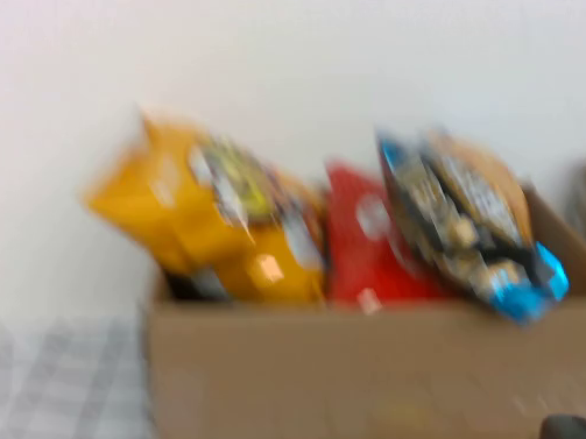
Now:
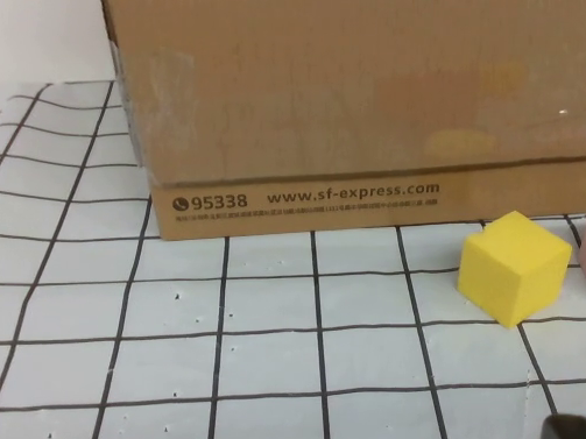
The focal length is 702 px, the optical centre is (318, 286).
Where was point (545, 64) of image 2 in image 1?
[461, 374]
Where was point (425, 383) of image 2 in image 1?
out of view
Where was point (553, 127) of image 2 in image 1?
[469, 414]
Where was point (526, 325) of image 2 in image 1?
out of view
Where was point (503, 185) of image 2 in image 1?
out of view
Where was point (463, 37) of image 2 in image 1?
[400, 356]
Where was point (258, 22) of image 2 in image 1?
[249, 341]
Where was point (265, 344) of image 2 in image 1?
out of view
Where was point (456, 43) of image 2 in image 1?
[395, 359]
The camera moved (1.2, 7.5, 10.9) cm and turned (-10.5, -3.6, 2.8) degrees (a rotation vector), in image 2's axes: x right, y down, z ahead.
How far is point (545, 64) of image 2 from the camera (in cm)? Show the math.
Match in image 1: (461, 374)
Lens distortion: small
With the camera's turn undone = (461, 374) rotated by (10.5, 3.6, -2.8) degrees = (508, 237)
Shift in y = 237 - 64 = 173 px
Pixels from centre = 237 - 286 = -49 px
Depth = (focal length × move down - pixels from centre × move ahead) / shift = (702 × 7.5 - (-49) × 10.9) / 173 = (5265 - (-534.1)) / 173 = 5799.1 / 173 = 33.5 cm
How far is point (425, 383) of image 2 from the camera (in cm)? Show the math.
Match in image 1: out of view, so can't triangulate
Estimated depth ≈ 31.4 cm
